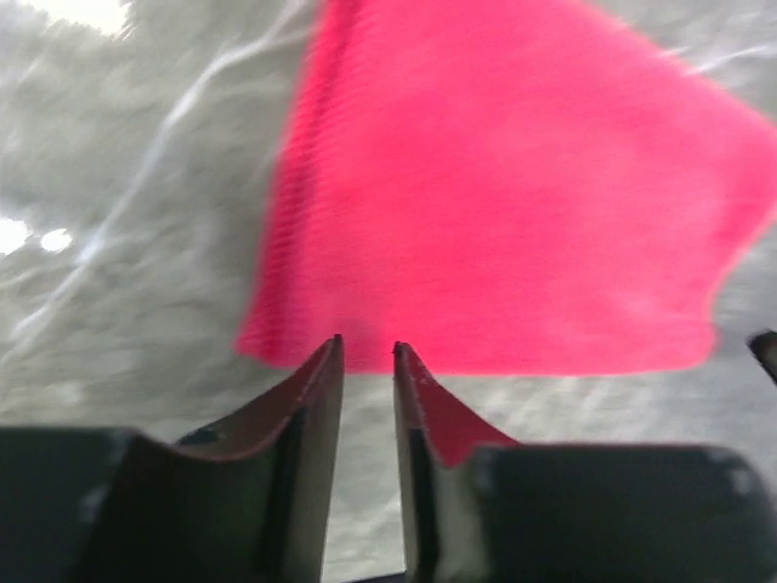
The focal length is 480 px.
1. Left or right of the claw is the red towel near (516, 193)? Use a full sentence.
From the hand's current position, the red towel is to the right.
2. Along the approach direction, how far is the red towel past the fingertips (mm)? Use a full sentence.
The red towel lies ahead of the gripper tips, along the gripper axis, by 90 millimeters.
